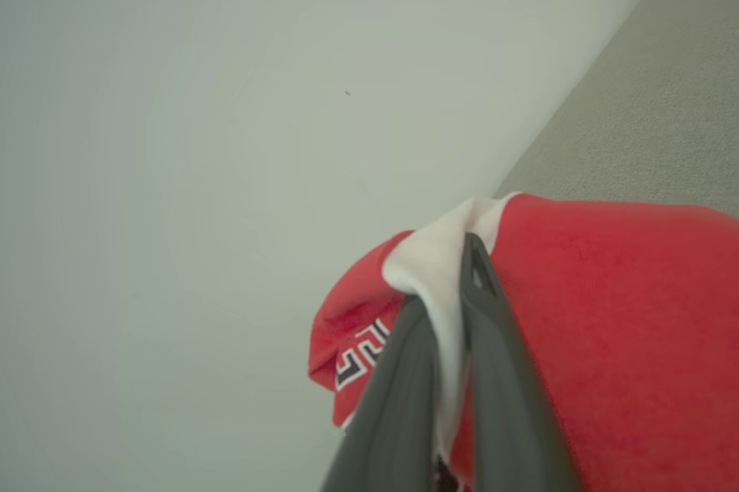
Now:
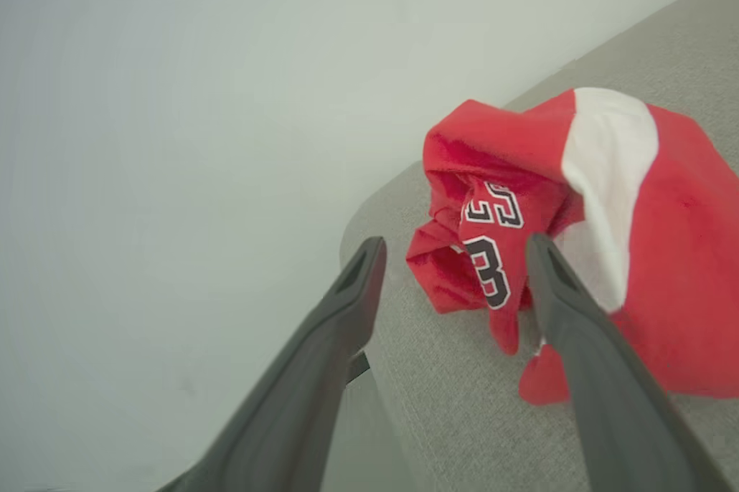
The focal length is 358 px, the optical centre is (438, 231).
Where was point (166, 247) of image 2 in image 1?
[206, 447]
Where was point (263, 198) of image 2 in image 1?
[274, 375]
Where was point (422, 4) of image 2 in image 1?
[351, 184]
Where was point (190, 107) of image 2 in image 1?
[196, 331]
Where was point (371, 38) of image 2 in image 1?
[321, 223]
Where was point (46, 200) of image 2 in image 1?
[101, 446]
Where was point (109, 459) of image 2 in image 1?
out of view
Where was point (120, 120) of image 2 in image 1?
[145, 363]
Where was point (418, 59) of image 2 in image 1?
[363, 220]
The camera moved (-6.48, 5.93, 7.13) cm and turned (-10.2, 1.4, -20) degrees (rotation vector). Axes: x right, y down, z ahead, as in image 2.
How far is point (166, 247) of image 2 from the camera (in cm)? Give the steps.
Match in image 1: (206, 447)
Lens distortion: too large to triangulate
Estimated depth ≈ 40.2 cm
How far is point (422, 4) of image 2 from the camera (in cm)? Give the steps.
Match in image 1: (351, 184)
Lens distortion: small
Corrected for the turn = (351, 184) rotated by (10.2, -1.4, 20) degrees = (371, 87)
Disparity in y = 87 - 4 = 83 px
Pixels from centre = 87 - 231 = -144 px
Depth = (focal length · move down - pixels from centre · move ahead) / disparity = (358 · 5.93 - (-144) · 7.13) / 83 = (2122.94 - (-1026.72)) / 83 = 3149.66 / 83 = 37.9 cm
